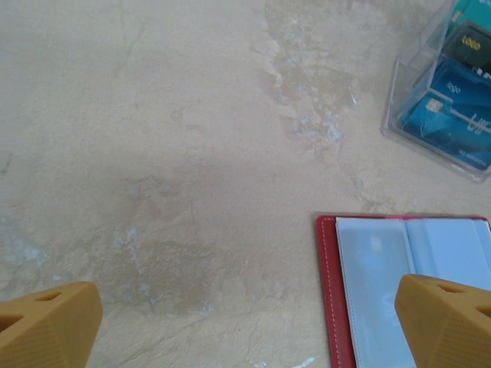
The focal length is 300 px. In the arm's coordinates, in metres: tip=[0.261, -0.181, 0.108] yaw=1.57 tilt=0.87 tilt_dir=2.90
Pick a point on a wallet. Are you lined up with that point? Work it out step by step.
Wallet: pixel (367, 252)
Where the gripper would land if lowered vertically: (200, 295)
Error right in the picture ≈ 0.112 m
Error up in the picture ≈ 0.029 m
Picture right, in the arm's axes = (cos(yaw), sin(yaw)) = (cos(1.57), sin(1.57)) = (0.001, 1.000)
Picture up, in the arm's axes = (-sin(yaw), cos(yaw)) = (-1.000, 0.001)
Move = error right × picture right + error up × picture up = 0.112 × (0.001, 1.000) + 0.029 × (-1.000, 0.001) = (-0.029, 0.112) m
Goal = tip + move = (0.261, -0.181) + (-0.029, 0.112) = (0.232, -0.069) m
Length of the move = √((-0.029)² + 0.112²) = 0.116 m
Lined up (within 0.02 m)? 0.116 ≥ 0.02, so no
